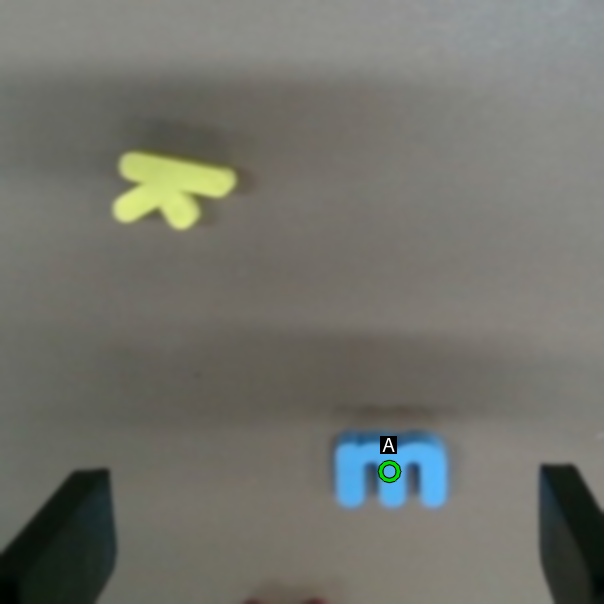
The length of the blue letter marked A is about 3.8 cm.
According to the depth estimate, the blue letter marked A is 23.8 cm from the camera.
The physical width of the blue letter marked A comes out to 2.5 cm.
